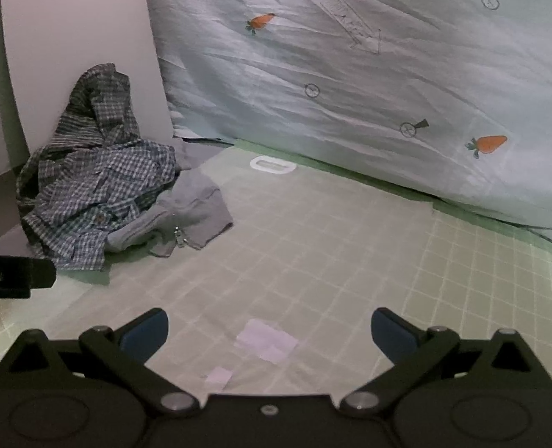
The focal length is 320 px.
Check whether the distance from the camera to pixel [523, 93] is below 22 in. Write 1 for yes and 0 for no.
1

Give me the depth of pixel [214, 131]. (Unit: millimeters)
737 mm

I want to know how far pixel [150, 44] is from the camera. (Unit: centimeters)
64.7 cm

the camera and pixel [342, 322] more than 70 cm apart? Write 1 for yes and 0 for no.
0

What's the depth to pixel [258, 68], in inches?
22.5 in

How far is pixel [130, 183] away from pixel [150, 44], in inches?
16.2 in

